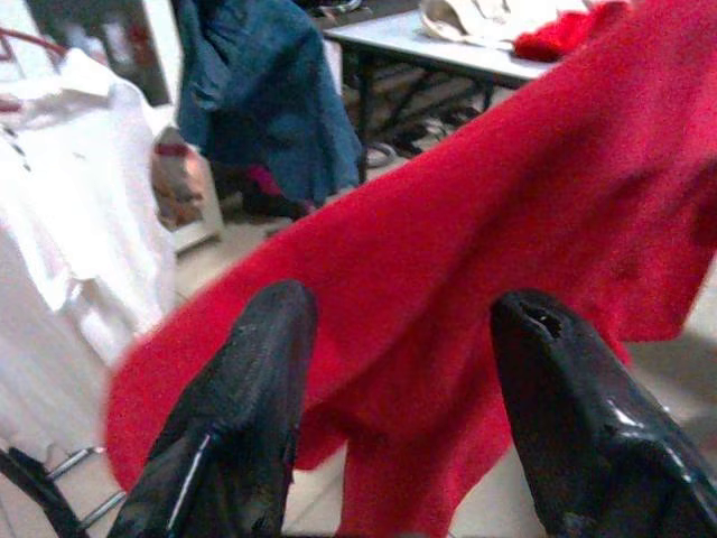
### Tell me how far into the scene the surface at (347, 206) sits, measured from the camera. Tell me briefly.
The distance between the lens and the surface at (347, 206) is 0.106 metres.

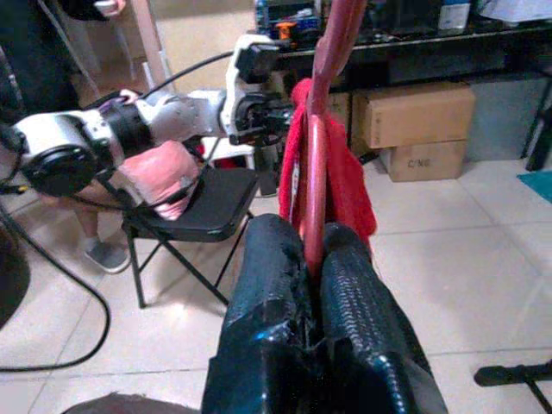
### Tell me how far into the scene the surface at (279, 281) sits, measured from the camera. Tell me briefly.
The distance between the lens and the surface at (279, 281) is 0.064 metres.

